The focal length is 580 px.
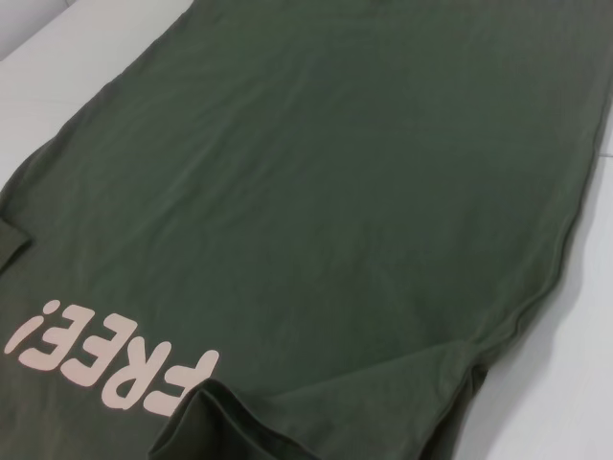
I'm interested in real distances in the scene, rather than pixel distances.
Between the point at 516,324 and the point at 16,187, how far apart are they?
49.3 cm

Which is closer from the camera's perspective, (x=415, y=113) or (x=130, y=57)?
(x=415, y=113)

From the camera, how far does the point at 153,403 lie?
0.347 m

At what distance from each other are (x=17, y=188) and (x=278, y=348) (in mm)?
373

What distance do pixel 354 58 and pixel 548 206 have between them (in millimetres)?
272

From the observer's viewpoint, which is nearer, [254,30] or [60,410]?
[60,410]

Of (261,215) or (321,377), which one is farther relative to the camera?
(261,215)

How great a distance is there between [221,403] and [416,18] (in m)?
0.438

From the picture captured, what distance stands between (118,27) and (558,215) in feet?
2.292

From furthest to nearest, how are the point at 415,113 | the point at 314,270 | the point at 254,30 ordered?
the point at 254,30 → the point at 415,113 → the point at 314,270

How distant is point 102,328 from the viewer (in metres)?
0.406

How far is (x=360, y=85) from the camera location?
52.7 cm

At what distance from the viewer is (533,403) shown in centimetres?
28.4

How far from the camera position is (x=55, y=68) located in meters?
0.795

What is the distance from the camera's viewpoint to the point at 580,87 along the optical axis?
438mm

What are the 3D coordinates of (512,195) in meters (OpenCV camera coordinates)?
(0.131, -0.025, 0.381)

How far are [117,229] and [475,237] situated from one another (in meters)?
0.296

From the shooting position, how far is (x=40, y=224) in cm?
53.4

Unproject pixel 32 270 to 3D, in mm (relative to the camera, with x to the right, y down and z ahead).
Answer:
(-232, 32, 487)

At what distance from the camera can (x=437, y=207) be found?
0.393m

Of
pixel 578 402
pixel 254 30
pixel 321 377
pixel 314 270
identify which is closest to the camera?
pixel 578 402

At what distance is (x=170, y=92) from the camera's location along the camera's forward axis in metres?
0.642

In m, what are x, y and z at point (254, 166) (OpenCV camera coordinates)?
(-0.049, -0.056, 0.489)
